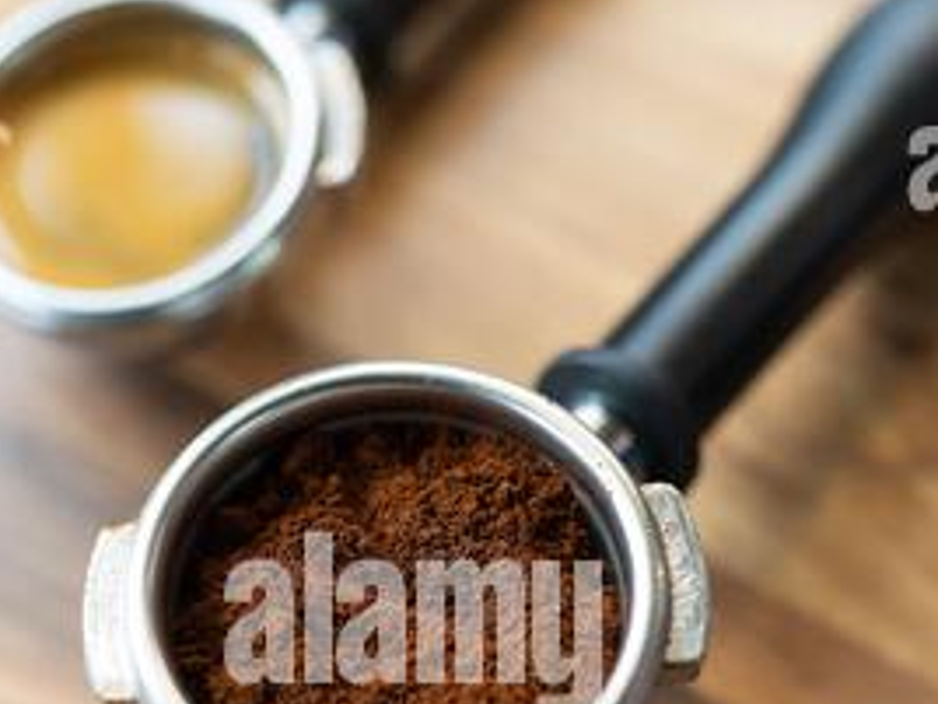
The distance separating the stainless steel portafilter basket at 379,401 and the mound of ground coffee at 400,530 is roughly 0.018 meters.
